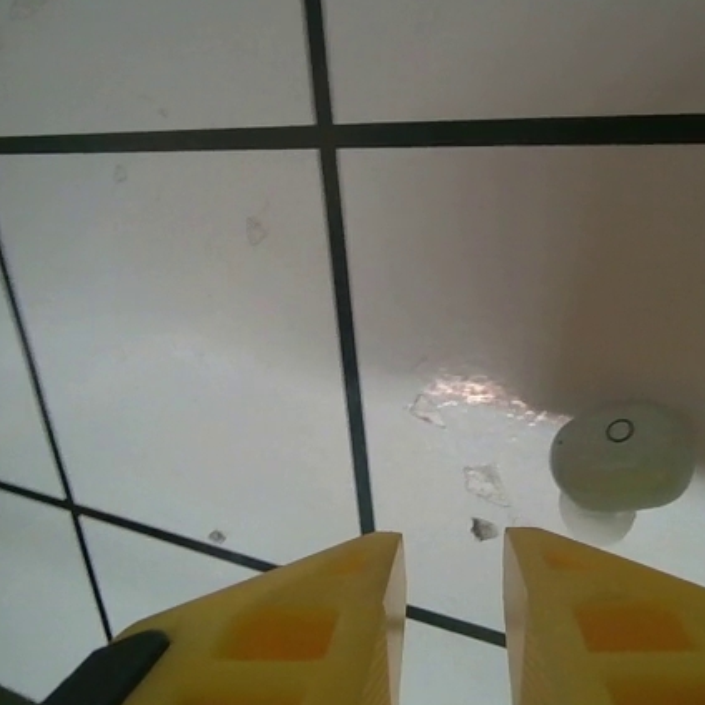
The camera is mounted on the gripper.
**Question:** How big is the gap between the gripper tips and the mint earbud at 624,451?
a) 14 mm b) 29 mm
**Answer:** b)

